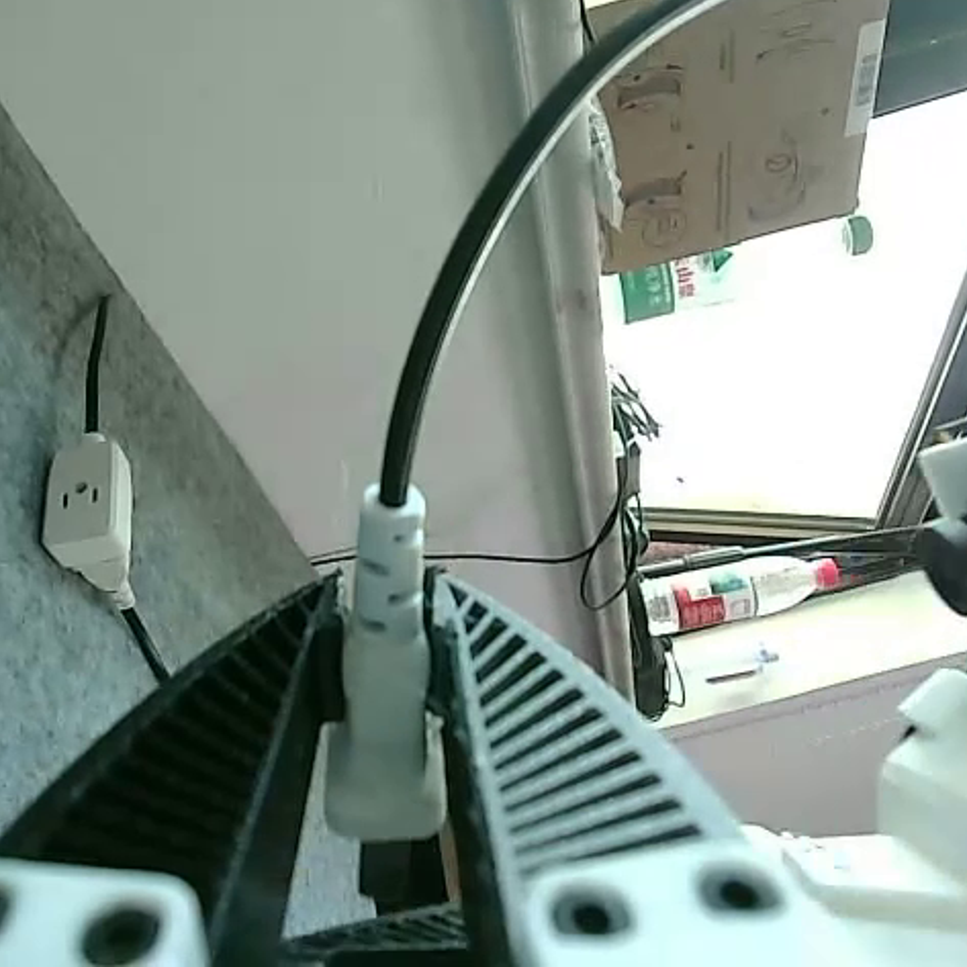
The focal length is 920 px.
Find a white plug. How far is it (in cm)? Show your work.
Location: (88, 487)
Opposite edges: (85, 436), (88, 579)
Apparent size = sqrt((88 - 85)^2 + (579 - 436)^2) = 143 px
Real size ≈ 5.8 cm
Distance = focal length * real size / apparent size = 920 * 5.8 / 143 = 37.3 cm
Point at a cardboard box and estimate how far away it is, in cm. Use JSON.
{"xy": [739, 119], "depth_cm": 53.6}
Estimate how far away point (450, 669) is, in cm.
11.0
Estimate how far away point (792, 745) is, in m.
1.619
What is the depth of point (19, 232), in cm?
40.8
